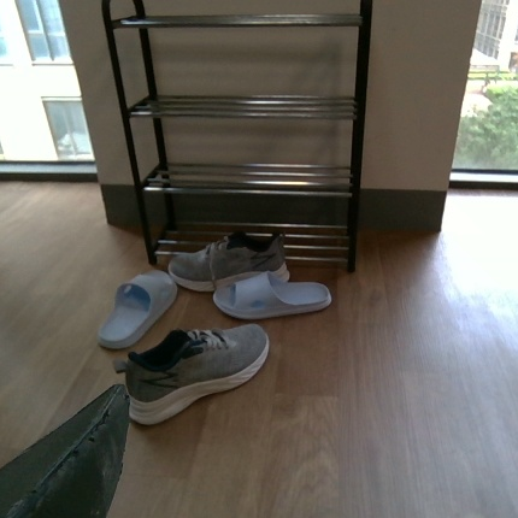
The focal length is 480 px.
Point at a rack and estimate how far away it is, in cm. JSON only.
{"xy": [186, 235], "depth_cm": 136.6}
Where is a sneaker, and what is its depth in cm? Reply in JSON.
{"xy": [194, 364], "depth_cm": 75.7}
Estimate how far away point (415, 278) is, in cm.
113.1
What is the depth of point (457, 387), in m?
0.826
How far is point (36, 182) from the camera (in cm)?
173.7
